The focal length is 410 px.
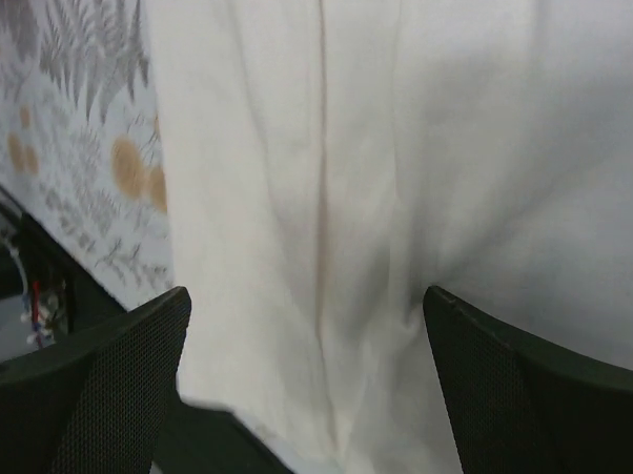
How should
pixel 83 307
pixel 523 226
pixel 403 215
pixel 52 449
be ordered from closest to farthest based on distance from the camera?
1. pixel 52 449
2. pixel 523 226
3. pixel 403 215
4. pixel 83 307

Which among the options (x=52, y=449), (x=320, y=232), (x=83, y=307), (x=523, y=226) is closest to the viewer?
(x=52, y=449)

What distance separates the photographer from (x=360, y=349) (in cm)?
17.9

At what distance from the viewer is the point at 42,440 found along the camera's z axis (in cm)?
6.7

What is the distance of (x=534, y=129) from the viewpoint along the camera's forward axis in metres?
0.121

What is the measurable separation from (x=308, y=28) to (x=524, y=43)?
3.12 inches

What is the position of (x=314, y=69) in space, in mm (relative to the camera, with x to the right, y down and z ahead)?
(-1, -65, 162)

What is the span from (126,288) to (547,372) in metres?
0.299

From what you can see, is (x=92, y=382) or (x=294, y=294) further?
(x=294, y=294)

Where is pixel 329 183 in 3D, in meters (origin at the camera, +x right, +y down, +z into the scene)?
(0.005, -0.022, 0.170)

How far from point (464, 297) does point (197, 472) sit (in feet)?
0.870

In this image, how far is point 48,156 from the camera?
1.139ft

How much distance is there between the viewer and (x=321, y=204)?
17.4 cm

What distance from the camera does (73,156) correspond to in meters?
0.318

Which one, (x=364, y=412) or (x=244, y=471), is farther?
(x=244, y=471)

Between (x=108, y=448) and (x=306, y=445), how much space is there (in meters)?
0.147

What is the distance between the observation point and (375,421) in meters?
0.178

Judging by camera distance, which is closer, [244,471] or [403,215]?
[403,215]

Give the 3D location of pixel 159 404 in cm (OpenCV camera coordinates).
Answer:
(-4.5, 4.8, 11.7)

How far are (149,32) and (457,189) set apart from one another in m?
0.188

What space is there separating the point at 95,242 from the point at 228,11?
0.738 feet

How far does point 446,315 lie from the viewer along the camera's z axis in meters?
0.127

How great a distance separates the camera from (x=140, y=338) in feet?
0.343
